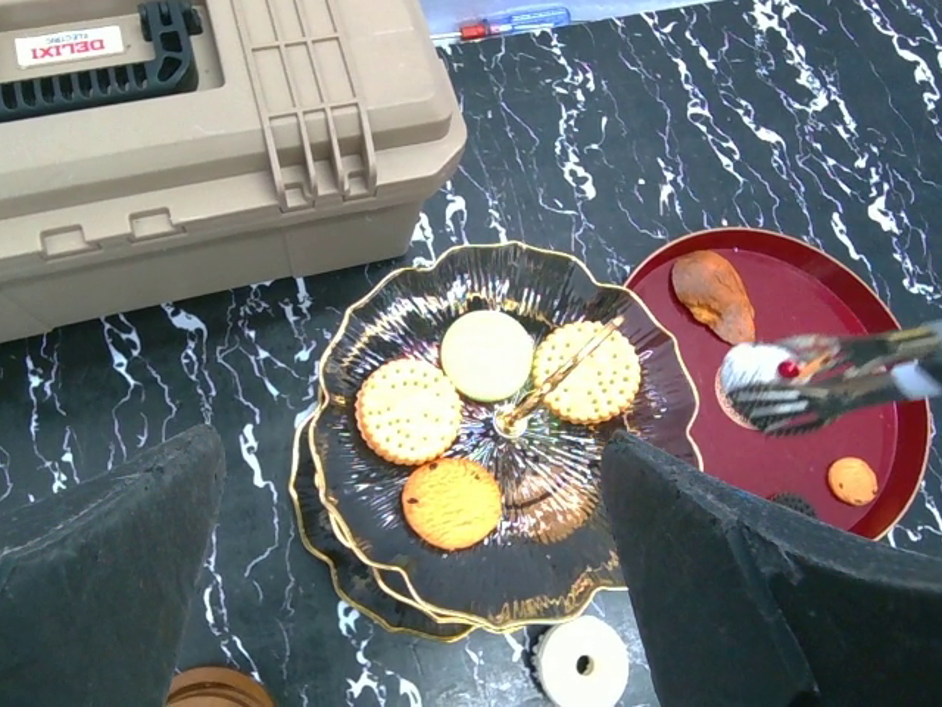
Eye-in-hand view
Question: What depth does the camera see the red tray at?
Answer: Approximately 0.606 meters.

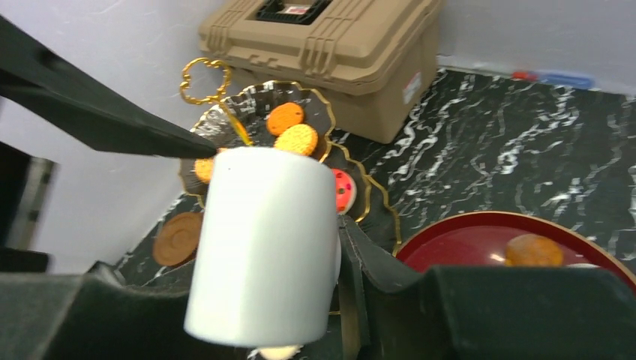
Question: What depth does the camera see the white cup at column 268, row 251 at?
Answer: Approximately 0.075 meters.

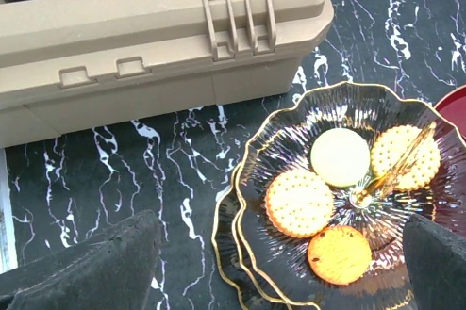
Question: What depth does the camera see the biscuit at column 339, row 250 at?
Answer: Approximately 0.277 meters.

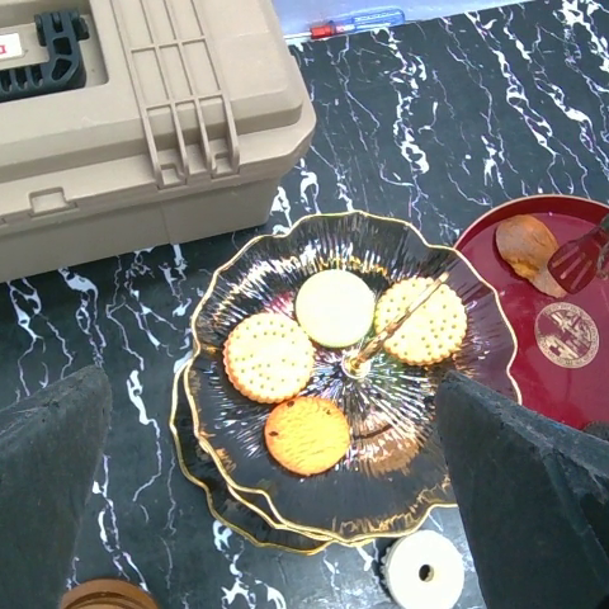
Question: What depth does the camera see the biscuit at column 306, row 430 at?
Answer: Approximately 0.280 meters.

